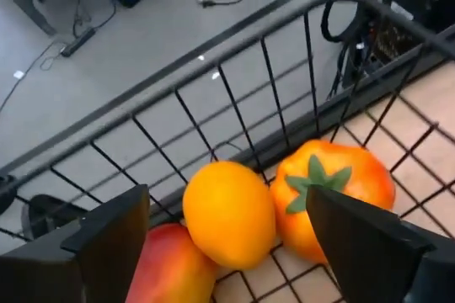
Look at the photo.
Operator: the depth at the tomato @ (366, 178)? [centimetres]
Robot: Approximately 16.0 centimetres
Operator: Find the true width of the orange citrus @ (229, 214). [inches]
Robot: Approximately 2.2 inches
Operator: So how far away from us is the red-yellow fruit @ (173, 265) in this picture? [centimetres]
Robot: Approximately 17.0 centimetres
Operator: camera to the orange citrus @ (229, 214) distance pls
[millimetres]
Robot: Approximately 156 millimetres
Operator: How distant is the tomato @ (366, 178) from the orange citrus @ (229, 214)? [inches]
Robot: Approximately 3.3 inches
